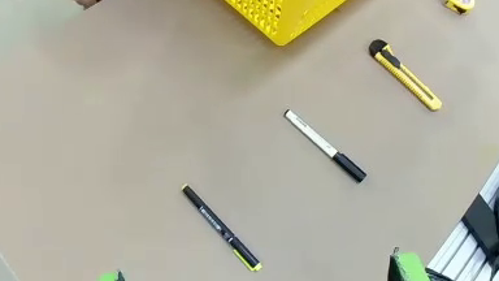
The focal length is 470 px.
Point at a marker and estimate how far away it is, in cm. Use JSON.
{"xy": [334, 154], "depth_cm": 60.7}
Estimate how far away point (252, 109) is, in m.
0.631
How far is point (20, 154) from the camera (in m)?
0.561
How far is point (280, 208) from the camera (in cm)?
57.1
